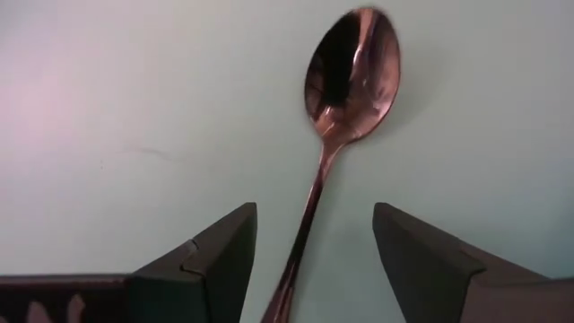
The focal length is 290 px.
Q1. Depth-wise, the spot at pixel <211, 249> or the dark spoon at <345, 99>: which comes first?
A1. the spot at pixel <211, 249>

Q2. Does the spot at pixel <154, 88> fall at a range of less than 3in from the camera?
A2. no

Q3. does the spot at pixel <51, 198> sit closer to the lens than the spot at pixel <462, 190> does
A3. no

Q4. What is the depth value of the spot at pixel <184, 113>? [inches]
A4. about 5.8in

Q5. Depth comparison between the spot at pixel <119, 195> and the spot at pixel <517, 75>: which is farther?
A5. the spot at pixel <119, 195>

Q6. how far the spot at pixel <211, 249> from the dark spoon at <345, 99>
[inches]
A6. about 3.3in

